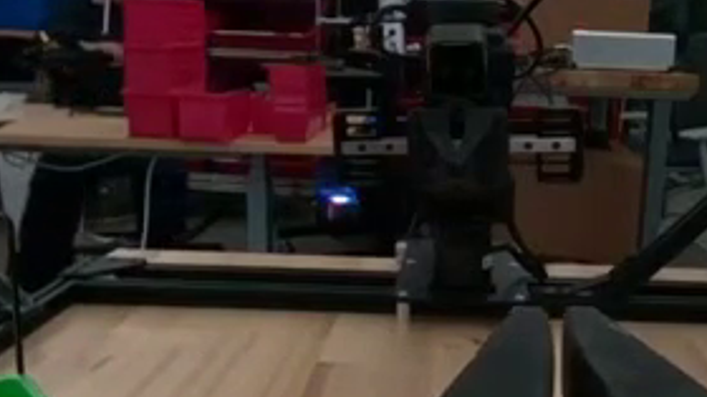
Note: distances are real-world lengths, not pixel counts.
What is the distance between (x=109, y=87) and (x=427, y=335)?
273.9cm

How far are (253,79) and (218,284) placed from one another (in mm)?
2100

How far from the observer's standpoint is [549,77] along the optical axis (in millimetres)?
2425

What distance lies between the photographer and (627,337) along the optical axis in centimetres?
9.1

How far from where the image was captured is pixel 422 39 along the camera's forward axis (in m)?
0.672

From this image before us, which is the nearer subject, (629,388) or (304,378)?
(629,388)

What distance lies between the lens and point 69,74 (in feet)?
10.621

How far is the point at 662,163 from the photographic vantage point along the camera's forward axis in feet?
8.338

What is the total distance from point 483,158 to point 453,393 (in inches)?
20.64

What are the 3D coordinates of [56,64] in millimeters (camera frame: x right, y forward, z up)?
(-1076, 3260, 495)

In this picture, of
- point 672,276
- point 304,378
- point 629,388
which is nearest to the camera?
point 629,388

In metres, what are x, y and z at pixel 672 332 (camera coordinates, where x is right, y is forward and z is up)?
(0.295, 0.718, -0.124)

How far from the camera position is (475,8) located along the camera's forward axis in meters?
0.648

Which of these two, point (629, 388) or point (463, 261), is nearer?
point (629, 388)

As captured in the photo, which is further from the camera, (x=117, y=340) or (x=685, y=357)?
(x=117, y=340)

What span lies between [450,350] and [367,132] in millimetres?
197

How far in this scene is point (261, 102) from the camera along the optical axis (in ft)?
8.472

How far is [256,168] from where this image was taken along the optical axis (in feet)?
8.928

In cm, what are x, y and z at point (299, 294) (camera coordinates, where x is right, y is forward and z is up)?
(-4.8, 80.2, -9.2)

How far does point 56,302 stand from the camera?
2.609 ft

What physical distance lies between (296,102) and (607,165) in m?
1.012

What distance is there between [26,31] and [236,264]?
13.108 feet

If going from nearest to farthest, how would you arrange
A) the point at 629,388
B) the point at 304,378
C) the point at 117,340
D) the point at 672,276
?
the point at 629,388
the point at 304,378
the point at 117,340
the point at 672,276
